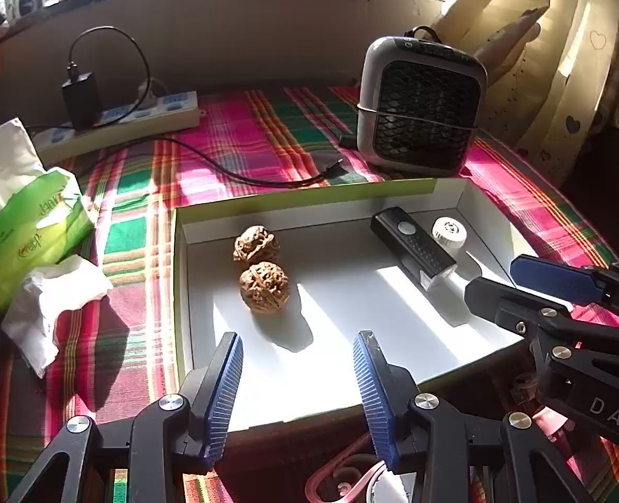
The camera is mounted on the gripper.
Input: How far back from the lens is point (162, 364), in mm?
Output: 160 mm.
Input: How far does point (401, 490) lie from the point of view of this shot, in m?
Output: 0.101 m.
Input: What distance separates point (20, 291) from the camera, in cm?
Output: 15.7 cm.
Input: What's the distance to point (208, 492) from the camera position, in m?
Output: 0.117 m.
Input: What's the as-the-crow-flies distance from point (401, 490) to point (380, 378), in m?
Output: 0.063 m.
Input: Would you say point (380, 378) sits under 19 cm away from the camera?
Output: Yes.
